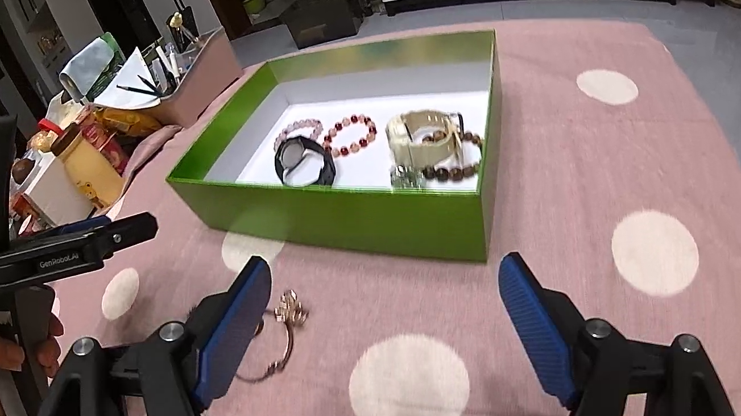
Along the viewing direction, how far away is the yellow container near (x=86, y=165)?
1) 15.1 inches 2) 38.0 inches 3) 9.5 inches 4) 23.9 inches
1
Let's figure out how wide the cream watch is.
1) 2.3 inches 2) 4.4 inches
1
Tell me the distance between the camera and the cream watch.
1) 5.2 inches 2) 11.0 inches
2
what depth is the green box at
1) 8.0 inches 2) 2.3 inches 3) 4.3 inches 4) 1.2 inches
1
